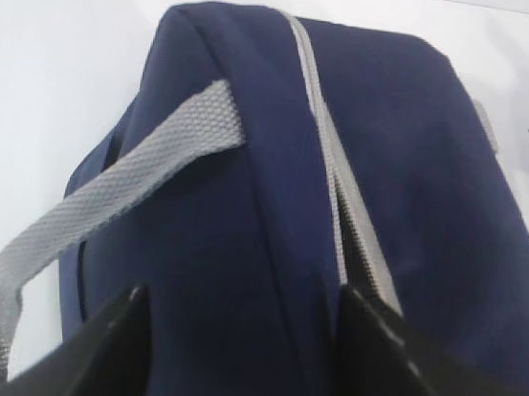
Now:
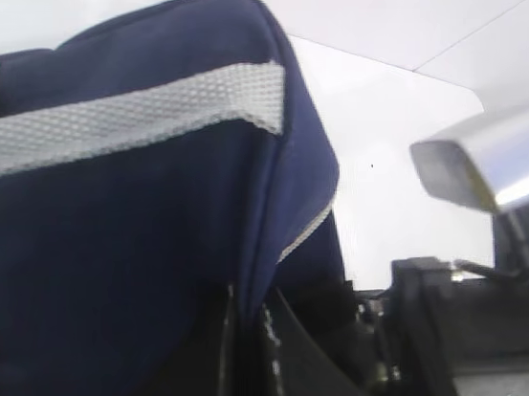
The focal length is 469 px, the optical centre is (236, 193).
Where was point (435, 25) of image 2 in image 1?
out of view
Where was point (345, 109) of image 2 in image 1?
[492, 75]
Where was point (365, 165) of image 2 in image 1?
[522, 136]
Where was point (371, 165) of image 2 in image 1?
[528, 135]
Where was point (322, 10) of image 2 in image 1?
out of view
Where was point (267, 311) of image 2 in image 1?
on the gripper
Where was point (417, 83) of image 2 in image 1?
out of view
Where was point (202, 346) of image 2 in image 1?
on the gripper
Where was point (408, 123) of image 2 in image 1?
out of view
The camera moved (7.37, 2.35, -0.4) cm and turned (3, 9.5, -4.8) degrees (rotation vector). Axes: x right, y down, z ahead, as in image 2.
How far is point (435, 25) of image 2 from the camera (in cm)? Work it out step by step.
Same point in image 1: out of view, so can't triangulate
Depth by eye ≈ 63.3 cm
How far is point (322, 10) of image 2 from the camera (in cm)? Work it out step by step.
Same point in image 1: out of view, so can't triangulate
Depth by eye ≈ 56.5 cm
